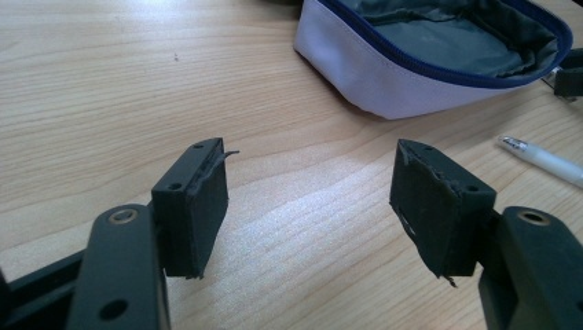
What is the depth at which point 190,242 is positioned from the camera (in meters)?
0.070

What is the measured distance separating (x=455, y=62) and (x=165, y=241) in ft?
0.836

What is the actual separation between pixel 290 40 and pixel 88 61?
12.6 centimetres

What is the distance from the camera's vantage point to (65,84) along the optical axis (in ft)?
0.479

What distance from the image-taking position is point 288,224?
133 mm

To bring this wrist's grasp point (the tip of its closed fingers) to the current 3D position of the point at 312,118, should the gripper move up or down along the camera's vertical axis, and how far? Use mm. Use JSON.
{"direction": "up", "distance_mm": 22}

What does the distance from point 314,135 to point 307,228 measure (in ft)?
0.185

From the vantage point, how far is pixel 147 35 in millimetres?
181

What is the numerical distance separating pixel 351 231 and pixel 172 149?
9.2 centimetres

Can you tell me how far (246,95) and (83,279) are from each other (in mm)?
136

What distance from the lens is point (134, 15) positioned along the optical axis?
18.8 cm

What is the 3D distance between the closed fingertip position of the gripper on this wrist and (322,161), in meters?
0.052

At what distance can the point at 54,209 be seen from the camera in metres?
0.113

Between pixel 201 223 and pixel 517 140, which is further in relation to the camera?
pixel 517 140

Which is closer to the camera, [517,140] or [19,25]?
[19,25]

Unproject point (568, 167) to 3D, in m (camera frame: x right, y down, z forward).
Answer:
(0.183, 0.001, 0.196)

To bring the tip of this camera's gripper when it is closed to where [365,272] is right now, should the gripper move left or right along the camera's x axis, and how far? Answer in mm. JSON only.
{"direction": "right", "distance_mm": 27}

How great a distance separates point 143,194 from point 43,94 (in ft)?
0.242

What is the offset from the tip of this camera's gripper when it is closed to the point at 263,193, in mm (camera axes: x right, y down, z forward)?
(-18, 18, 31)

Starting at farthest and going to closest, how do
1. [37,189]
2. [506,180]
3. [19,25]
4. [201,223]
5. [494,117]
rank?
[494,117] > [506,180] > [19,25] > [37,189] > [201,223]

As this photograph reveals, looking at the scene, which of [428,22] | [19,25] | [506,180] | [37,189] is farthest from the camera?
[428,22]

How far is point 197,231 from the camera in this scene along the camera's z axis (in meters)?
0.072

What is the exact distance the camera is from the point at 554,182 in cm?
19.7

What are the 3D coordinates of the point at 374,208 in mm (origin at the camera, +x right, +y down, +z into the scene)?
(42, 22, 149)

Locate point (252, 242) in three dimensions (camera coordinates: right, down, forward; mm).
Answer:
(-16, 32, 125)

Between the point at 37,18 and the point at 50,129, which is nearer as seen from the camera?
the point at 50,129

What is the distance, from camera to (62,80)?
14.7cm
